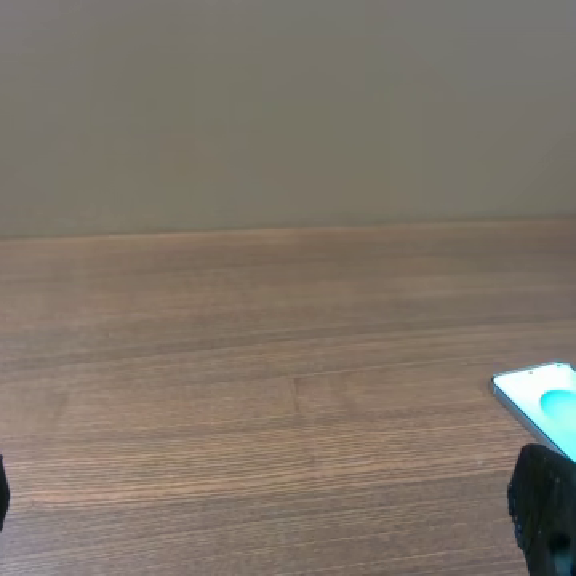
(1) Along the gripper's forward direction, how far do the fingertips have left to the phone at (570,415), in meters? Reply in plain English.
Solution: The fingertips would draw level with the phone at (570,415) after a forward move of 0.204 meters.
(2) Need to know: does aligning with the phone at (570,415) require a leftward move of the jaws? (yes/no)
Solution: No
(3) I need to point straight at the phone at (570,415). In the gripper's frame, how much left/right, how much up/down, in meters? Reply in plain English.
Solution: The alignment correction needed for the phone at (570,415) in the tool frame is 0.207 meters right and 0.157 meters down.
